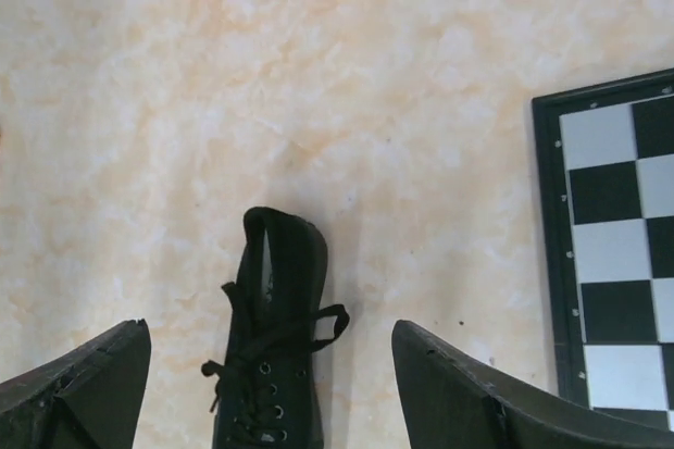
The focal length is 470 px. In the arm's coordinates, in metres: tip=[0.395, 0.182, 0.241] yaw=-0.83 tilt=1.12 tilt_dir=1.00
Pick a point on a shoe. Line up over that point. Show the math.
Shoe: at (267, 439)
Going straight down, the gripper lands at: (416, 343)
Gap right in the picture ≈ -0.101 m
Gap up in the picture ≈ -0.069 m
Picture right, in the arm's axes = (cos(yaw), sin(yaw)) = (cos(-0.83), sin(-0.83)) = (0.675, -0.738)
Picture up, in the arm's axes = (-sin(yaw), cos(yaw)) = (0.738, 0.675)
Move = gap right × picture right + gap up × picture up = -0.101 × (0.675, -0.738) + (-0.069) × (0.738, 0.675) = (-0.119, 0.028) m
Goal = tip + move = (0.395, 0.182) + (-0.119, 0.028) = (0.276, 0.210) m
Length of the move = √((-0.119)² + 0.028²) = 0.122 m
Lined up before the move (within 0.02 m)? 0.122 ≥ 0.02, so no
